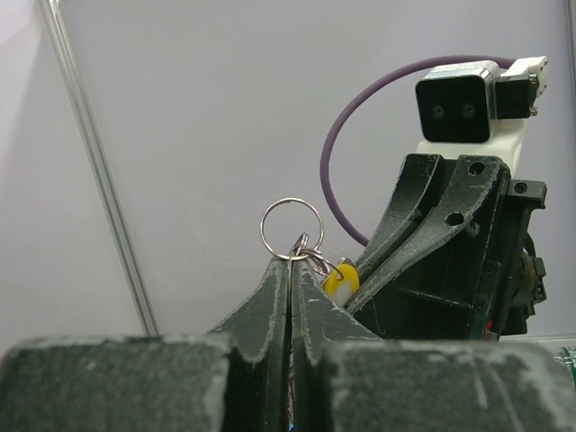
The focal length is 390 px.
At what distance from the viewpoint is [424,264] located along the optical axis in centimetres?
18.0

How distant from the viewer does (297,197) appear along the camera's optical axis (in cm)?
84.2

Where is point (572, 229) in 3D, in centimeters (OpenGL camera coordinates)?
(52.8, -2.6, -70.4)

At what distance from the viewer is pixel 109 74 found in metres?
0.90

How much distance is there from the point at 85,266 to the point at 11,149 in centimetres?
28.6

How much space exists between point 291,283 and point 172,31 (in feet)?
2.83

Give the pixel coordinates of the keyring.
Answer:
(262, 228)

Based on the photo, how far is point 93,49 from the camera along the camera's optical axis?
0.90 m

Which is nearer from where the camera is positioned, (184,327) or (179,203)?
(179,203)

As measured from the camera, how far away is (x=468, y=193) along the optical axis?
0.614 ft

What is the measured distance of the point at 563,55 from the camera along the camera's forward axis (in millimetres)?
646

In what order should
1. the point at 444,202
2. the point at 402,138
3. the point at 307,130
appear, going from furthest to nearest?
the point at 307,130
the point at 402,138
the point at 444,202

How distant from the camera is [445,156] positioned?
22.7 centimetres

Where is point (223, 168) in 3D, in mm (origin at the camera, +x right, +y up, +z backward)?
(-144, 106, -876)

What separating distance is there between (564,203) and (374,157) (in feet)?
1.17

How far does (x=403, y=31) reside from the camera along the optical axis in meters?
0.71

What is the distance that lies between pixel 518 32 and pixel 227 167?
61.2 centimetres

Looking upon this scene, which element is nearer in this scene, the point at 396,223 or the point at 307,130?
the point at 396,223
